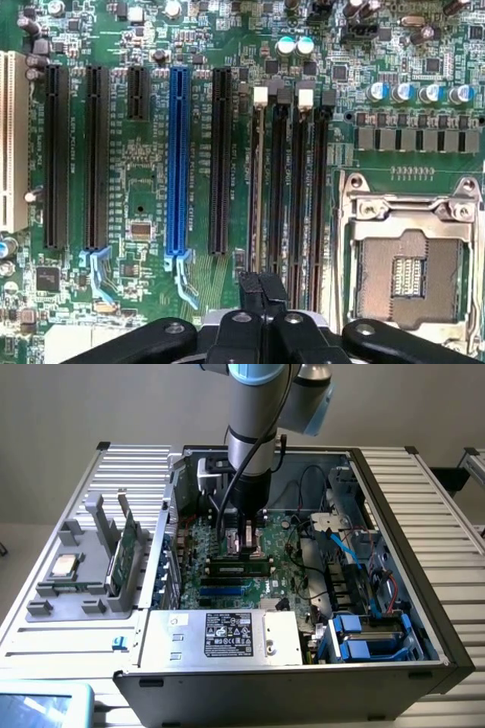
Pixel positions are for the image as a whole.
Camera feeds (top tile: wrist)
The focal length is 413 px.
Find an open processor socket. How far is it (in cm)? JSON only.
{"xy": [411, 265], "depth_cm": 20.5}
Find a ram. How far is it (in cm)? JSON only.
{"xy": [256, 186], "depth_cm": 20.6}
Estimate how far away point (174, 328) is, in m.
0.103
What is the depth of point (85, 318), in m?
0.211
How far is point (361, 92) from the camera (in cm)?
20.5
